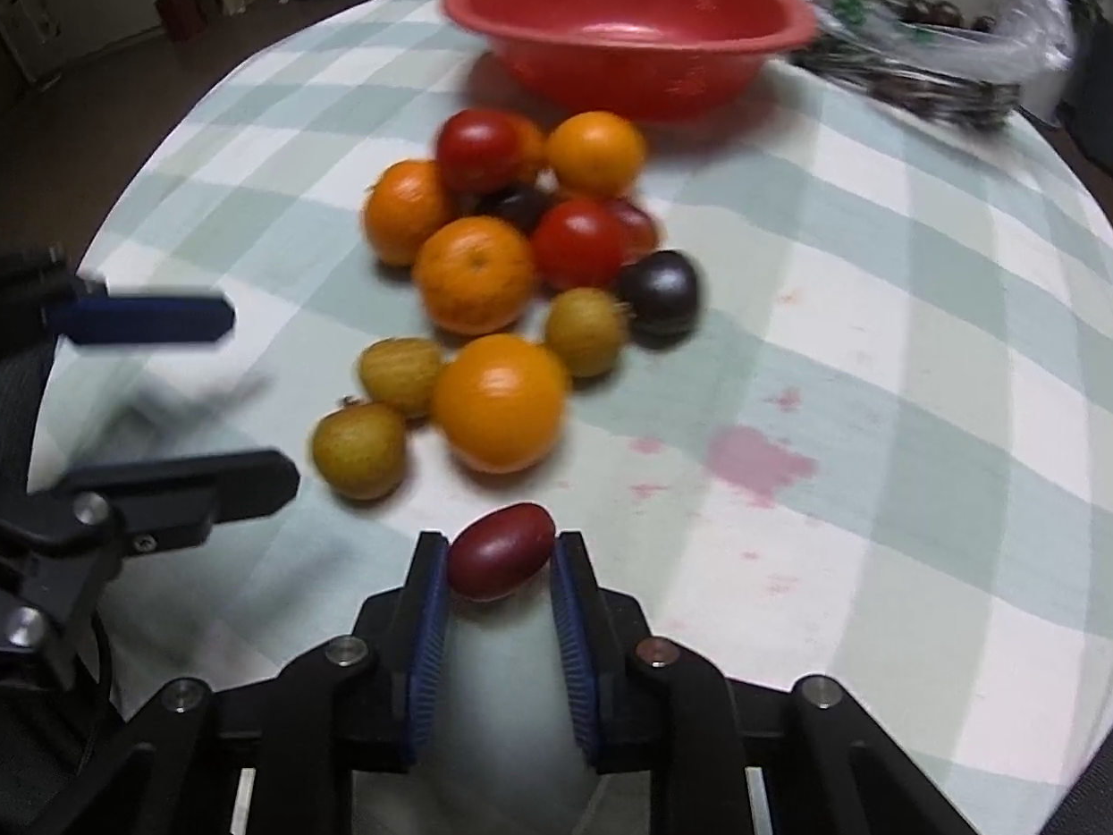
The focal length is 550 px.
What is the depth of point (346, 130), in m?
0.267
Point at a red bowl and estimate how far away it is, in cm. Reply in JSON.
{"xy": [682, 5], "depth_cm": 26.6}
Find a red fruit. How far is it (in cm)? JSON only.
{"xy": [577, 243], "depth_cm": 16.7}
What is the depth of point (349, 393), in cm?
17.8
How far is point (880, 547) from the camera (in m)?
0.127
